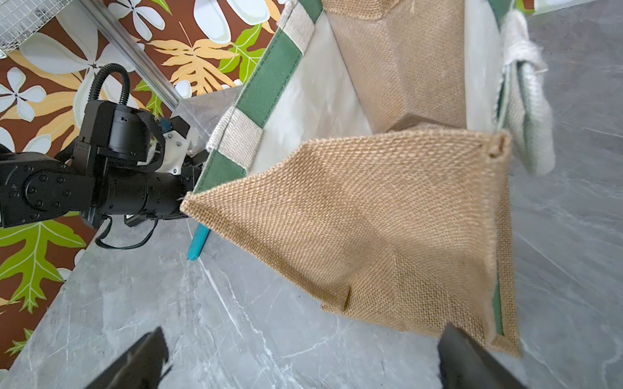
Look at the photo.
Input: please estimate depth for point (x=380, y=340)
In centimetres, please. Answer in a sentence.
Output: In camera coordinates, point (x=380, y=340) has a depth of 31.1 centimetres.
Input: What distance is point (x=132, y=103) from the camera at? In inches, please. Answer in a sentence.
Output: The range from the camera to point (x=132, y=103) is 30.0 inches.
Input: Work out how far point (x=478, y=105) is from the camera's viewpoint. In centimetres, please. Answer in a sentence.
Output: Along the camera's viewing axis, point (x=478, y=105) is 23.2 centimetres out.
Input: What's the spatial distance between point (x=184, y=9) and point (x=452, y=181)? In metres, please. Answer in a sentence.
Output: In the real scene, point (x=184, y=9) and point (x=452, y=181) are separated by 0.714 metres, point to point.
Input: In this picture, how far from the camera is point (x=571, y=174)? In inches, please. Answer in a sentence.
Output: Point (x=571, y=174) appears at a camera distance of 12.8 inches.
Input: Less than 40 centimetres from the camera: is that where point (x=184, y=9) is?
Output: no
